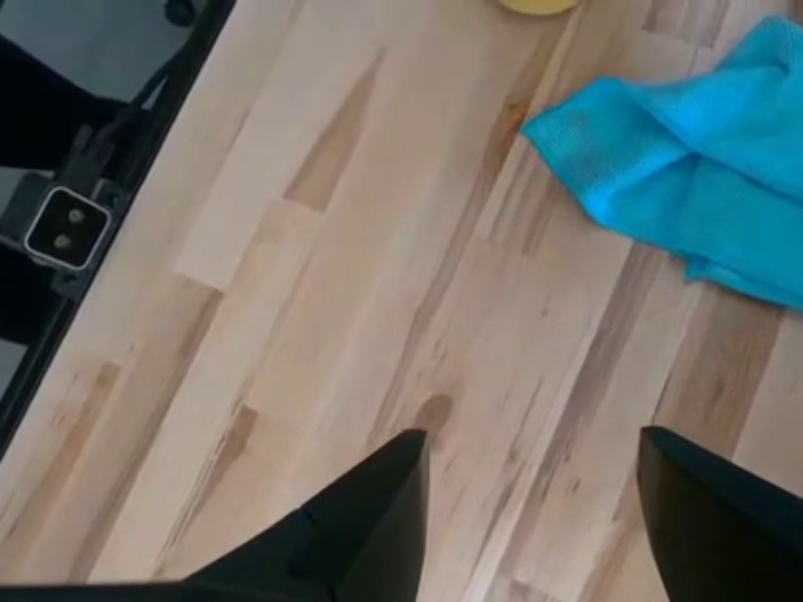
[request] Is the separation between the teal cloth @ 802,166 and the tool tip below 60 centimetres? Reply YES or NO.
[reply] YES
